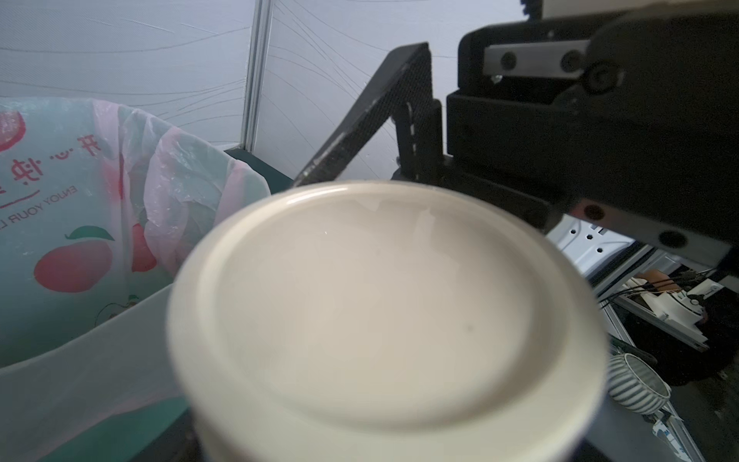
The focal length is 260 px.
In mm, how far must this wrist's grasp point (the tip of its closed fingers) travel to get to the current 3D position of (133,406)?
143

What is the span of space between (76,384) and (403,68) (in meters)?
0.185

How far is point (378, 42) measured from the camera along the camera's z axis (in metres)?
0.619

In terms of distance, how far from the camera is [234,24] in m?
0.643

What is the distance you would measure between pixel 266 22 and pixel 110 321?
815mm

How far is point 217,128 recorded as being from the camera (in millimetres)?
736

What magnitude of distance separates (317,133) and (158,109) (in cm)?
36.9

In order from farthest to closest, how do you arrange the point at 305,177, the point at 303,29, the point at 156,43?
the point at 303,29 > the point at 156,43 > the point at 305,177

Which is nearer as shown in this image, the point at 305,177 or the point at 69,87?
the point at 305,177

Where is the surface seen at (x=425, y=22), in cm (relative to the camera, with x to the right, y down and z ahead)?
(13.3, -41.4, 57.1)

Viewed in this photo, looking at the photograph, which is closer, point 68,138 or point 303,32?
point 68,138

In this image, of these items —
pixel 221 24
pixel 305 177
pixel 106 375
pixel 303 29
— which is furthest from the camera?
pixel 303 29

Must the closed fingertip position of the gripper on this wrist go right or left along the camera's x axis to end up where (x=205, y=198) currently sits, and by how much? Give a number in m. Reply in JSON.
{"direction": "left", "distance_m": 0.161}

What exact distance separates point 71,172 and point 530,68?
0.353 m

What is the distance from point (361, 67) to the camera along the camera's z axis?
652 millimetres

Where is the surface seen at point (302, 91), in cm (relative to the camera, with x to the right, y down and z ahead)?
(-17.7, -34.8, 73.5)

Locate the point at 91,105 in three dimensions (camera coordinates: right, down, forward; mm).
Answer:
(-246, -98, 232)

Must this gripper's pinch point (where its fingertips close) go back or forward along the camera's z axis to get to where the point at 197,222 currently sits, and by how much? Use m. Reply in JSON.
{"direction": "forward", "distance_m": 0.172}

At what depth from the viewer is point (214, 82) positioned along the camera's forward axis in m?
0.670

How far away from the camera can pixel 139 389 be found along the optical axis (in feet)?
0.463

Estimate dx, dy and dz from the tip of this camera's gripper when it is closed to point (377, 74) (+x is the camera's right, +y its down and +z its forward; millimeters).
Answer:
(4, -104, 5)

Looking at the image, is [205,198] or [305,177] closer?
[305,177]

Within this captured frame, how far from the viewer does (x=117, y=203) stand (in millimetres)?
258

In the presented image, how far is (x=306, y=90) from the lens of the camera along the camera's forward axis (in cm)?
73.0

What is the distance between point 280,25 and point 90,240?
68.0 centimetres

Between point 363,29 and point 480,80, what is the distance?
64.8cm

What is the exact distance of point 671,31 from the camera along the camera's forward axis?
0.060 metres
